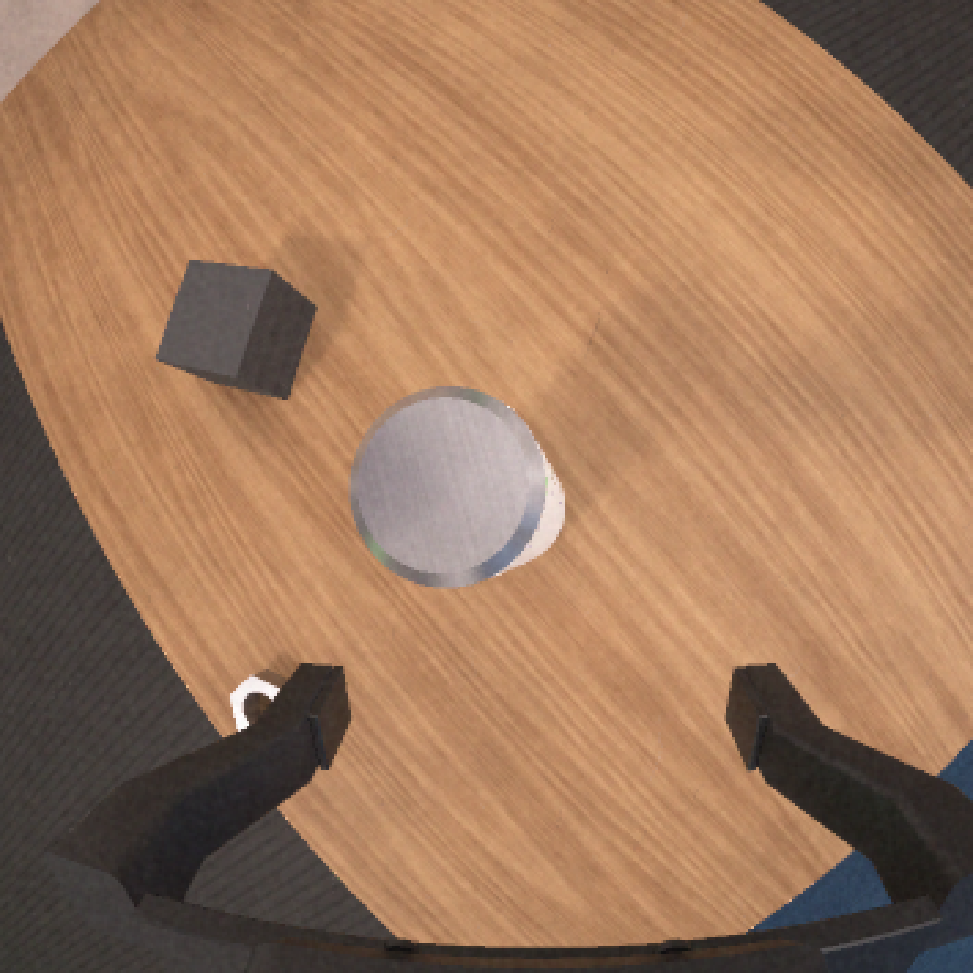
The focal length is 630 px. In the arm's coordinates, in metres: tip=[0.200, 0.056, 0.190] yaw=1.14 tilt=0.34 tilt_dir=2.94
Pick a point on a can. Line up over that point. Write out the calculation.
Can: pixel (453, 489)
Spot straight below the gripper: (562, 621)
Offset right in the image: about -0.022 m
Offset up in the image: about 0.052 m
Image right, in the arm's axes = (cos(yaw), sin(yaw)) = (cos(1.14), sin(1.14)) = (0.418, 0.909)
Image up, in the arm's axes = (-sin(yaw), cos(yaw)) = (-0.909, 0.418)
Move = offset right * image right + offset up * image up = -0.022 * (0.418, 0.909) + 0.052 * (-0.909, 0.418) = (-0.056, 0.002) m
Target = tip + move = (0.200, 0.056) + (-0.056, 0.002) = (0.144, 0.058) m
Length of the move = sqrt((-0.056)^2 + 0.002^2) = 0.056 m
Lined up already (within 0.02 m)? 0.056 >= 0.02, so no
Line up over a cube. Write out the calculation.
Cube: pixel (237, 327)
Spot straight below the gripper: (562, 621)
Offset right in the image: about -0.143 m
Offset up in the image: about 0.132 m
Image right, in the arm's axes = (cos(yaw), sin(yaw)) = (cos(1.14), sin(1.14)) = (0.418, 0.909)
Image up, in the arm's axes = (-sin(yaw), cos(yaw)) = (-0.909, 0.418)
Move = offset right * image right + offset up * image up = -0.143 * (0.418, 0.909) + 0.132 * (-0.909, 0.418) = (-0.180, -0.075) m
Target = tip + move = (0.200, 0.056) + (-0.180, -0.075) = (0.020, -0.019) m
Length of the move = sqrt((-0.180)^2 + (-0.075)^2) = 0.195 m
Lined up already (within 0.02 m)? 0.195 >= 0.02, so no
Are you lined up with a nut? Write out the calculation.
Nut: pixel (250, 700)
Spot straight below the gripper: (562, 621)
Offset right in the image: about -0.158 m
Offset up in the image: about -0.046 m
Image right, in the arm's axes = (cos(yaw), sin(yaw)) = (cos(1.14), sin(1.14)) = (0.418, 0.909)
Image up, in the arm's axes = (-sin(yaw), cos(yaw)) = (-0.909, 0.418)
Move = offset right * image right + offset up * image up = -0.158 * (0.418, 0.909) + (-0.046) * (-0.909, 0.418) = (-0.024, -0.163) m
Target = tip + move = (0.200, 0.056) + (-0.024, -0.163) = (0.176, -0.107) m
Length of the move = sqrt((-0.024)^2 + (-0.163)^2) = 0.165 m
Lined up (within 0.02 m)? 0.165 >= 0.02, so no
